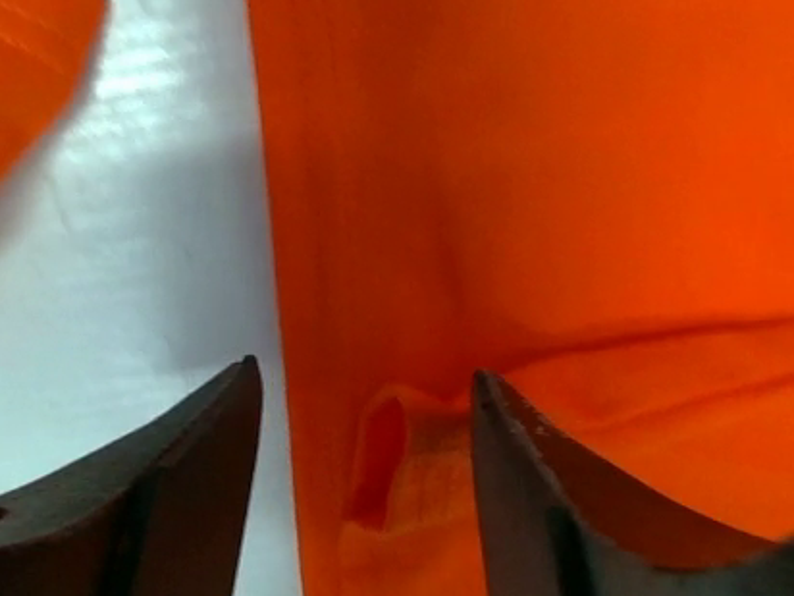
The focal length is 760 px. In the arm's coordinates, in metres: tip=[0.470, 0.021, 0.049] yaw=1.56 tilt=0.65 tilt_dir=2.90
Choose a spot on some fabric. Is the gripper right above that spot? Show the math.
Fabric: pixel (638, 116)
Going straight down, the gripper lands at: (346, 334)
Error right in the picture ≈ 0.068 m
Error up in the picture ≈ 0.052 m
Picture right, in the arm's axes = (cos(yaw), sin(yaw)) = (cos(1.56), sin(1.56)) = (0.011, 1.000)
Picture up, in the arm's axes = (-sin(yaw), cos(yaw)) = (-1.000, 0.011)
Move = error right × picture right + error up × picture up = 0.068 × (0.011, 1.000) + 0.052 × (-1.000, 0.011) = (-0.051, 0.069) m
New position = tip + move = (0.470, 0.021) + (-0.051, 0.069) = (0.419, 0.090) m
Length of the move = √((-0.051)² + 0.069²) = 0.086 m
Lined up (within 0.02 m)? 0.086 ≥ 0.02, so no
